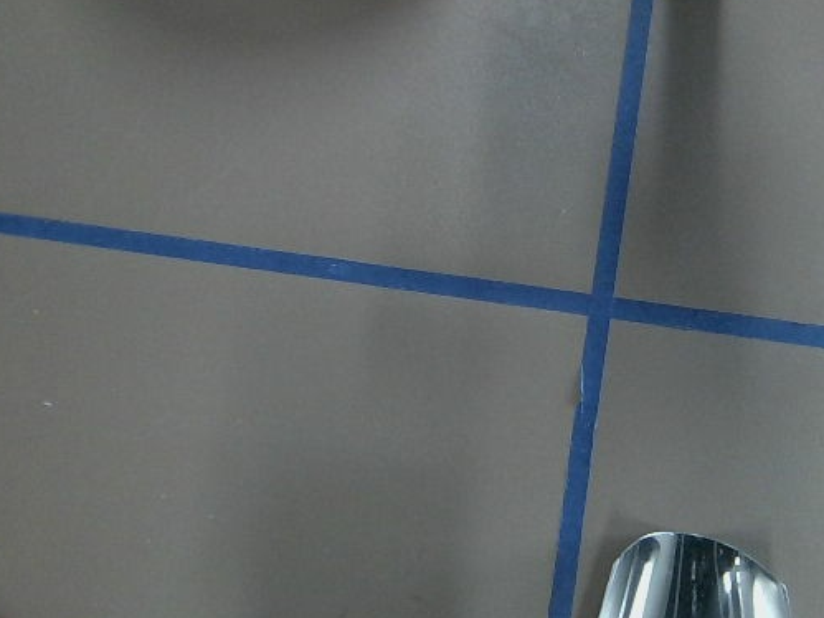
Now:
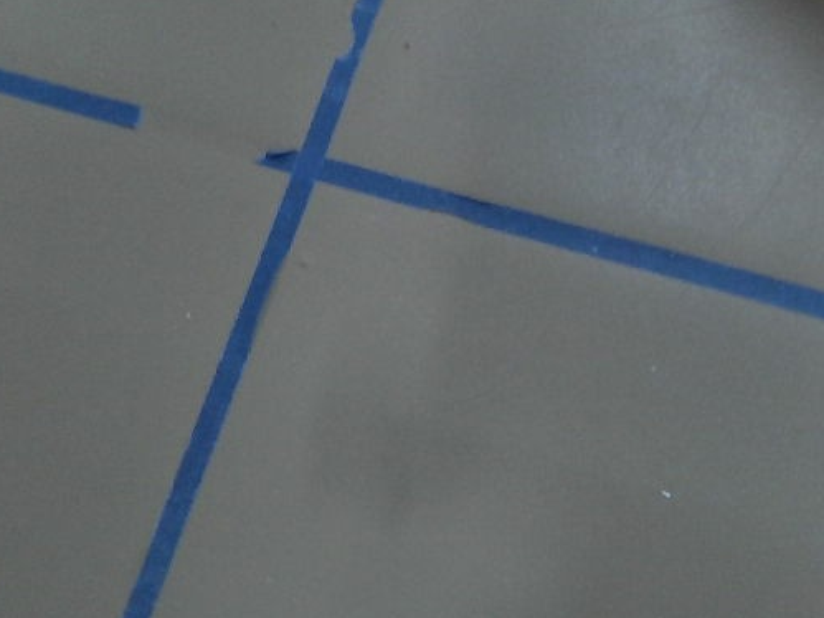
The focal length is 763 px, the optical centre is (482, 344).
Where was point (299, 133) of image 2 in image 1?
out of view
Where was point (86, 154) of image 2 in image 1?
out of view
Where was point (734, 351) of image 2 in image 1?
[94, 288]
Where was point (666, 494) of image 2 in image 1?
[49, 402]
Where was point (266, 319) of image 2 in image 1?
out of view
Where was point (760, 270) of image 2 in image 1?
[111, 224]
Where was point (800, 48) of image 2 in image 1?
[135, 48]
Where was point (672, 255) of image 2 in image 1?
[46, 222]
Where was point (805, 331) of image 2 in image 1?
[144, 266]
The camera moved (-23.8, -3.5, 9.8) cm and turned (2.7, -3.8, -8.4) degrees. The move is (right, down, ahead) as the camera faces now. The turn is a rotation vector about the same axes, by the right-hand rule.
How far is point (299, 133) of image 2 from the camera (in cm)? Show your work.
Match in image 1: out of view, so can't triangulate
Depth ≈ 29.1 cm
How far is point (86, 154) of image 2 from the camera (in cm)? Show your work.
Match in image 1: out of view, so can't triangulate
Depth ≈ 29.6 cm
